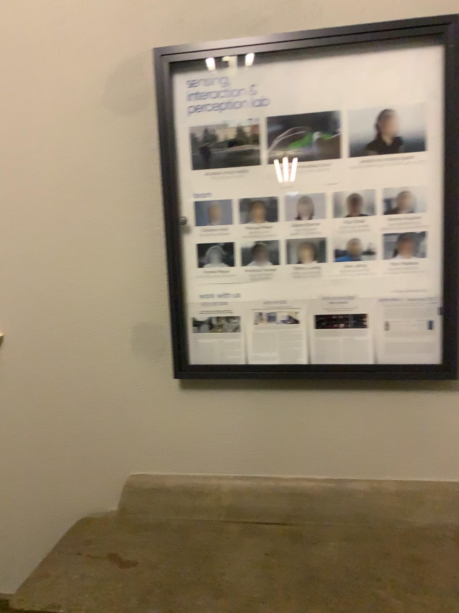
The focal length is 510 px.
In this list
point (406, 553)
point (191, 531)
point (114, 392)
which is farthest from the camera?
point (114, 392)

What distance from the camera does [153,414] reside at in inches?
75.1

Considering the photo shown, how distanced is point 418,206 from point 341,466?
3.08 feet

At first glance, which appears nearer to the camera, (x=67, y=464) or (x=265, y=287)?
(x=265, y=287)

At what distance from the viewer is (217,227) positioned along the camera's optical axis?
177 cm

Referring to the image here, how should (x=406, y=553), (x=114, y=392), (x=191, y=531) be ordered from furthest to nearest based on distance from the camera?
(x=114, y=392)
(x=191, y=531)
(x=406, y=553)

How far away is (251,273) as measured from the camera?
69.8 inches

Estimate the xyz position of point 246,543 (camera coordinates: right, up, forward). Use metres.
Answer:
(0.06, -0.81, 1.68)

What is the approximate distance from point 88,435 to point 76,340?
38cm

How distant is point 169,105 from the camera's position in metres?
1.70

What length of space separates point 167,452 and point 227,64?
140 cm

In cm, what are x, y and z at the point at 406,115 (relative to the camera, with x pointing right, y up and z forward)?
(57, 59, 162)

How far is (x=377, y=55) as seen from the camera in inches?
63.6

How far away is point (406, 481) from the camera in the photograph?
1.76m

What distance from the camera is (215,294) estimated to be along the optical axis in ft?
5.93

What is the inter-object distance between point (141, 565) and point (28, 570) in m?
0.76

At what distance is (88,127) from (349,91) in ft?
2.99

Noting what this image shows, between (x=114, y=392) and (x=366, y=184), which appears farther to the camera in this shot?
(x=114, y=392)

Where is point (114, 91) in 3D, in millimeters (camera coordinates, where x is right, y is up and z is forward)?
(-400, 732, 1779)

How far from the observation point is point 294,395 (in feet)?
5.93

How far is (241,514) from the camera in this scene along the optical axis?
1.82 meters

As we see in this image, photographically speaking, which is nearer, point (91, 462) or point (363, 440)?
point (363, 440)

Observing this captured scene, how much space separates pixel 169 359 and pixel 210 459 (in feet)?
1.33
